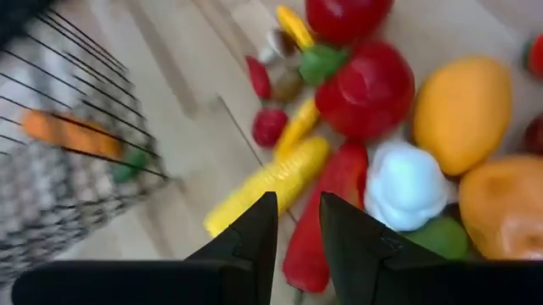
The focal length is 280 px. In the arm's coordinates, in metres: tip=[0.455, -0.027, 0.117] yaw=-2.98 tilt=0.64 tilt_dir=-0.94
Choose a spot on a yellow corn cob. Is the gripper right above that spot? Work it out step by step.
Yellow corn cob: pixel (271, 177)
Spot straight below the gripper: (335, 208)
Gap right in the picture ≈ -0.043 m
Gap up in the picture ≈ 0.023 m
Picture right, in the arm's axes = (cos(yaw), sin(yaw)) = (cos(-2.98), sin(-2.98)) = (-0.987, -0.161)
Picture up, in the arm's axes = (-sin(yaw), cos(yaw)) = (0.161, -0.987)
Move = gap right × picture right + gap up × picture up = -0.043 × (-0.987, -0.161) + 0.023 × (0.161, -0.987) = (0.046, -0.016) m
Target = tip + move = (0.455, -0.027) + (0.046, -0.016) = (0.501, -0.043) m
Length of the move = √(0.046² + (-0.016)²) = 0.049 m
Lined up (within 0.02 m)? 0.049 ≥ 0.02, so no
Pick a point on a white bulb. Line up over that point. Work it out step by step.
White bulb: pixel (405, 184)
Spot straight below the gripper: (335, 208)
Gap right in the picture ≈ 0.049 m
Gap up in the picture ≈ 0.012 m
Picture right, in the arm's axes = (cos(yaw), sin(yaw)) = (cos(-2.98), sin(-2.98)) = (-0.987, -0.161)
Picture up, in the arm's axes = (-sin(yaw), cos(yaw)) = (0.161, -0.987)
Move = gap right × picture right + gap up × picture up = 0.049 × (-0.987, -0.161) + 0.012 × (0.161, -0.987) = (-0.046, -0.020) m
Target = tip + move = (0.455, -0.027) + (-0.046, -0.020) = (0.409, -0.047) m
Length of the move = √((-0.046)² + (-0.020)²) = 0.050 m
Lined up to begin with (within 0.02 m)? 0.050 ≥ 0.02, so no
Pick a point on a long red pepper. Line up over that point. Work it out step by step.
Long red pepper: pixel (307, 242)
Spot straight below the gripper: (335, 208)
Gap right in the picture ≈ -0.016 m
Gap up in the picture ≈ -0.025 m
Picture right, in the arm's axes = (cos(yaw), sin(yaw)) = (cos(-2.98), sin(-2.98)) = (-0.987, -0.161)
Picture up, in the arm's axes = (-sin(yaw), cos(yaw)) = (0.161, -0.987)
Move = gap right × picture right + gap up × picture up = -0.016 × (-0.987, -0.161) + (-0.025) × (0.161, -0.987) = (0.012, 0.027) m
Target = tip + move = (0.455, -0.027) + (0.012, 0.027) = (0.467, 0.000) m
Length of the move = √(0.012² + 0.027²) = 0.030 m
Lined up to begin with (within 0.02 m)? 0.030 ≥ 0.02, so no
